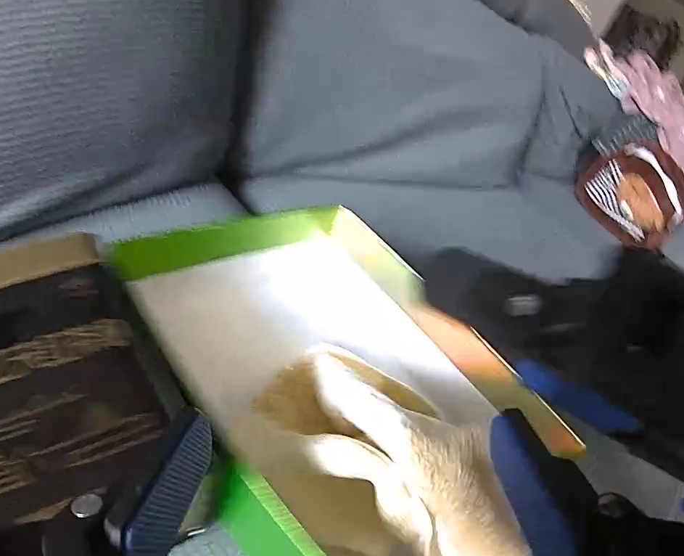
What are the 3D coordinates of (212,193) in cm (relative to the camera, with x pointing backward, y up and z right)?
(-42.0, 8.4, -12.8)

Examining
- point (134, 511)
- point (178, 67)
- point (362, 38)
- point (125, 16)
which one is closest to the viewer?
point (134, 511)

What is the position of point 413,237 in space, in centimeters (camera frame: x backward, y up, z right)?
(-49.5, 4.6, 8.0)

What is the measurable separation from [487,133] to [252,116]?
0.38 meters

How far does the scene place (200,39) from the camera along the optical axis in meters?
0.31

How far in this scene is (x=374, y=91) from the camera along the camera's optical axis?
47.2 centimetres

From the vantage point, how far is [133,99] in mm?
286

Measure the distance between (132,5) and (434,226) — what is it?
409 mm

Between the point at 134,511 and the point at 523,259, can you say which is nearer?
the point at 134,511

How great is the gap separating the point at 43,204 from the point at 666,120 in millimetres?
1376

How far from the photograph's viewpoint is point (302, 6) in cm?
37.7

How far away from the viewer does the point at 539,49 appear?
65.8 centimetres

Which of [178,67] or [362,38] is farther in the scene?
[362,38]

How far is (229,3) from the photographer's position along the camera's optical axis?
328mm

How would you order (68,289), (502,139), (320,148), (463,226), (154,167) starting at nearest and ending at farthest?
(68,289) → (154,167) → (320,148) → (463,226) → (502,139)

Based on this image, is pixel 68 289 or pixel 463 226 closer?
pixel 68 289

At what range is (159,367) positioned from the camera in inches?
6.76

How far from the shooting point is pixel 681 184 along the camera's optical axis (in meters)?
0.84

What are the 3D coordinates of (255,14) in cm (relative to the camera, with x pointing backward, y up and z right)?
(-36.4, 25.0, -8.3)

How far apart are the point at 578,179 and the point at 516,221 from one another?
483 mm

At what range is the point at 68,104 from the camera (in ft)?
0.81

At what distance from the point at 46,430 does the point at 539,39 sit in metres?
0.85

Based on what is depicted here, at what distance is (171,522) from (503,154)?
0.71 m
